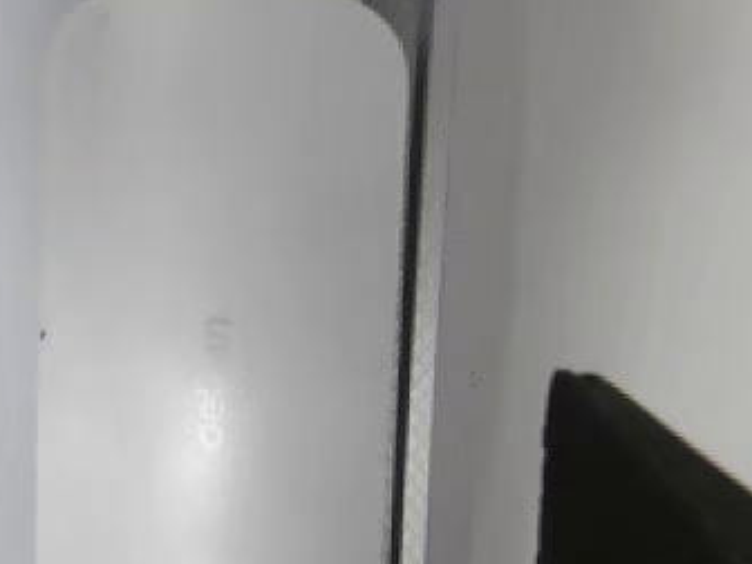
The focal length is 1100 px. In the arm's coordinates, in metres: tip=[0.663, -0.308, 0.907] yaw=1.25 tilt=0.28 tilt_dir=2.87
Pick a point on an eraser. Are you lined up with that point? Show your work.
Eraser: at (220, 356)
Going straight down, the gripper lands at: (245, 291)
Gap right in the image ≈ -0.004 m
Gap up in the image ≈ -0.012 m
Image right, in the arm's axes = (cos(yaw), sin(yaw)) = (cos(1.25), sin(1.25)) = (0.315, 0.949)
Image up, in the arm's axes = (-sin(yaw), cos(yaw)) = (-0.949, 0.315)
Move = gap right × image right + gap up × image up = -0.004 × (0.315, 0.949) + (-0.012) × (-0.949, 0.315) = (0.010, -0.008) m
Goal = tip + move = (0.663, -0.308) + (0.010, -0.008) = (0.673, -0.316) m
Distance to move = √(0.010² + (-0.008)²) = 0.013 m
Lined up (within 0.02 m)? 0.013 < 0.02, so yes
